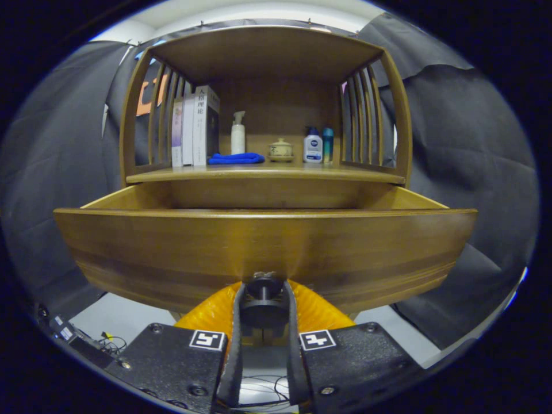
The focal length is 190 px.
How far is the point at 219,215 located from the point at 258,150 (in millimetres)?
517

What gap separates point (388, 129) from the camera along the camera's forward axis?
2.552 ft

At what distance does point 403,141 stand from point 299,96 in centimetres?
43.0

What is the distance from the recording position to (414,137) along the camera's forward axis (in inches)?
23.95

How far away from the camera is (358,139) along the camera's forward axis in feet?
1.551

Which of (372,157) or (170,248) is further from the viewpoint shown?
(372,157)

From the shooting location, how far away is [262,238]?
0.417 feet

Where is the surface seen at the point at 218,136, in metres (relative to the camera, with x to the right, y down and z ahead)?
(-0.190, -0.272, 0.556)

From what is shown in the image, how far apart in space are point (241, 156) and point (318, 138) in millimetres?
260

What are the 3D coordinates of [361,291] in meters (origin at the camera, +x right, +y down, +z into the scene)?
(0.086, 0.095, 0.149)

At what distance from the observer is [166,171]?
1.081 ft

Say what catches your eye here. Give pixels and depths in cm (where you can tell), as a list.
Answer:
- small lidded ceramic pot (280, 149): 51.9 cm
- dark round knob (263, 287)
- slim teal bottle (328, 144): 56.8 cm
- folded blue cloth (234, 158): 46.0 cm
- white pump bottle (238, 133): 52.6 cm
- drawer (136, 198): 27.0 cm

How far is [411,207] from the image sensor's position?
240 mm

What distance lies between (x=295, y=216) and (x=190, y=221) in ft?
0.244

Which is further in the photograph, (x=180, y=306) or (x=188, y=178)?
(x=188, y=178)

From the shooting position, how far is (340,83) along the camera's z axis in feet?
1.591

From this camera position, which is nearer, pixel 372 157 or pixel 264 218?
pixel 264 218

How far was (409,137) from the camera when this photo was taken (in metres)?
0.245
